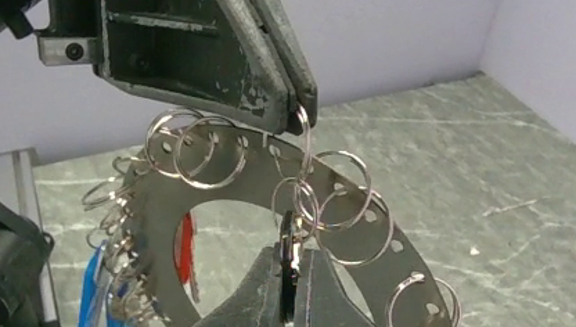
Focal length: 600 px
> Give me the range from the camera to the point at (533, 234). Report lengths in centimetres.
The depth is 68.8 centimetres.
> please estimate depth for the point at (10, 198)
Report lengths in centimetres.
The point at (10, 198) sits about 70.4 centimetres away.
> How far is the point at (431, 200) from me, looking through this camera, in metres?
Looks like 0.730 metres.
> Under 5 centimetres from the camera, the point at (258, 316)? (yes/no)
No
